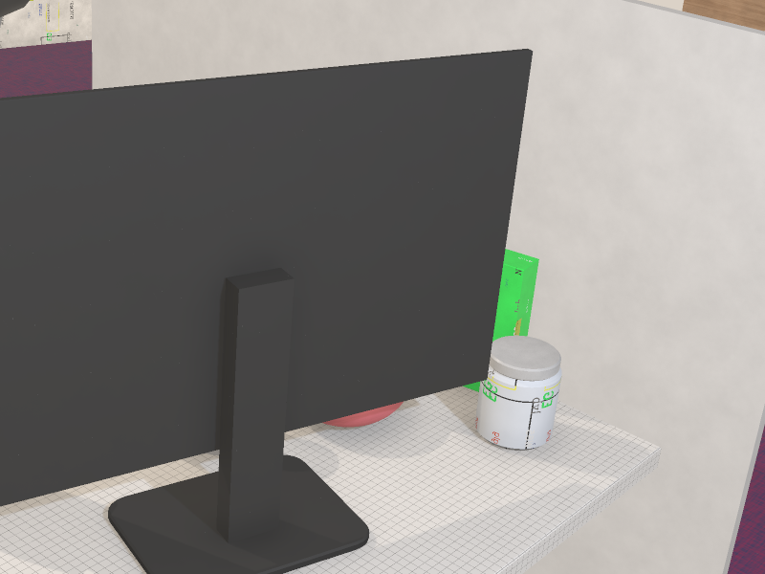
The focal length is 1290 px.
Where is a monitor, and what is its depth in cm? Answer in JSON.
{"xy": [245, 285], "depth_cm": 112.1}
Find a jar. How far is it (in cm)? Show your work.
Pixel: (519, 393)
Opposite edges: (509, 449), (528, 337)
Size in the image = sqrt((528 - 509)^2 + (449 - 337)^2) = 114 px
True size: about 12.8 cm
Depth = focal length * true size / size in the image = 1290 * 12.8 / 114 = 144.8 cm
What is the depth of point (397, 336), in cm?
127.8
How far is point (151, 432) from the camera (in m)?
1.159
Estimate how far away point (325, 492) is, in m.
1.320
